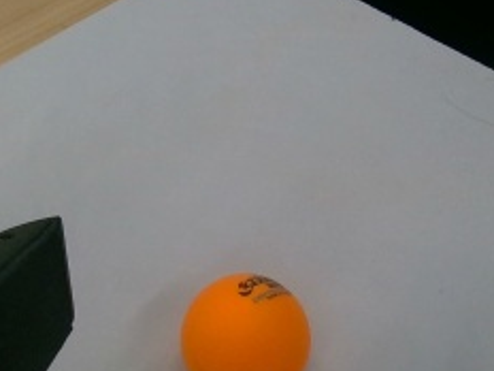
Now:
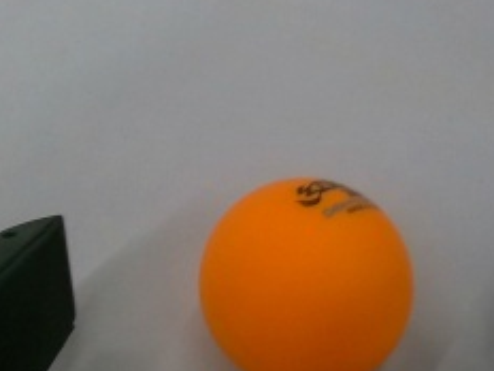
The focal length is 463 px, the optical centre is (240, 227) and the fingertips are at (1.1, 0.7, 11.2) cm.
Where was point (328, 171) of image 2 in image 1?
[263, 265]
